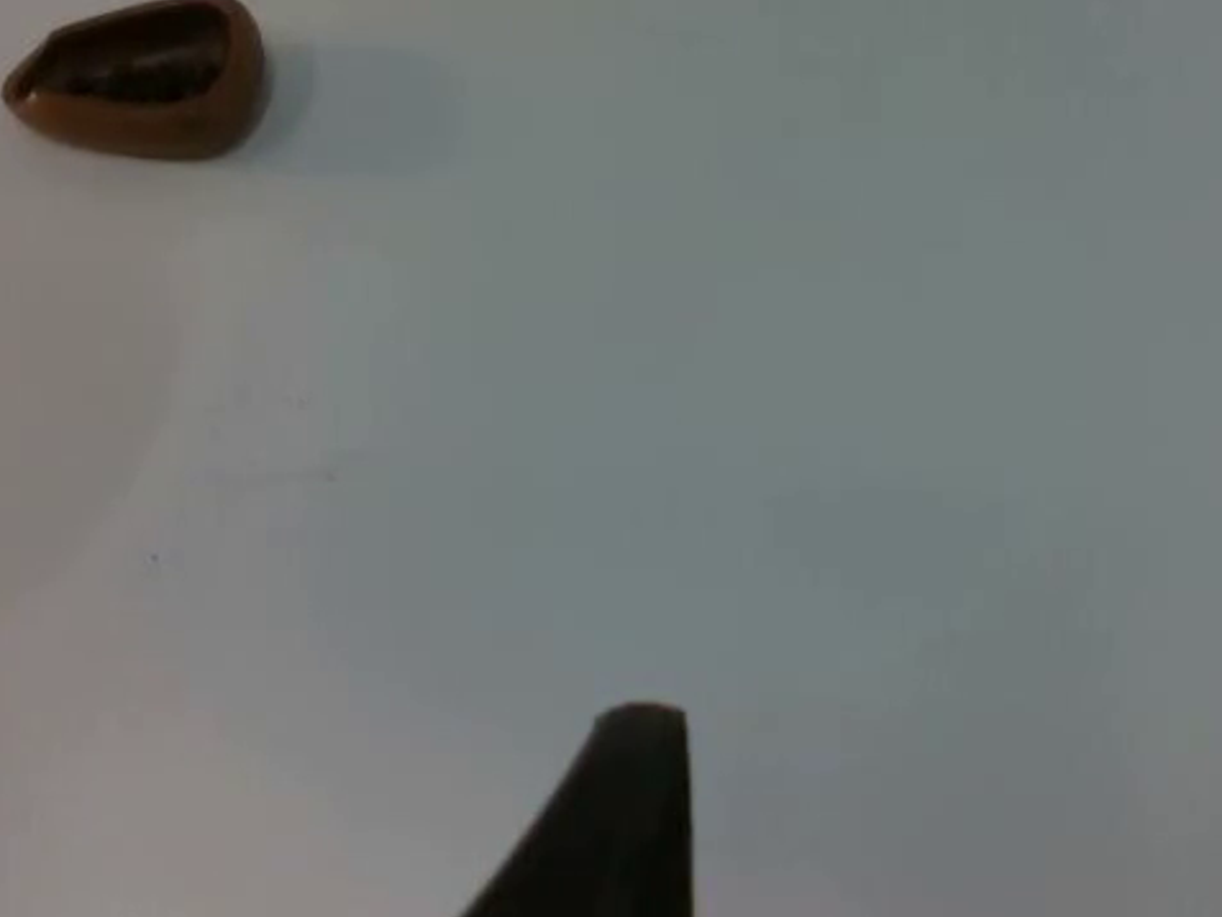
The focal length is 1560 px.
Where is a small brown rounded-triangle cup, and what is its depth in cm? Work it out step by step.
Pixel: (157, 80)
Opposite edges: (8, 76), (262, 76)
Size in the image = 262 - 8 = 254 px
True size ≈ 9.5 cm
Depth = focal length * true size / size in the image = 1560 * 9.5 / 254 = 58.3 cm
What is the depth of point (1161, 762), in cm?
41.4
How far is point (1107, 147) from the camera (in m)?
0.571
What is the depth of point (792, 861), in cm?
39.9
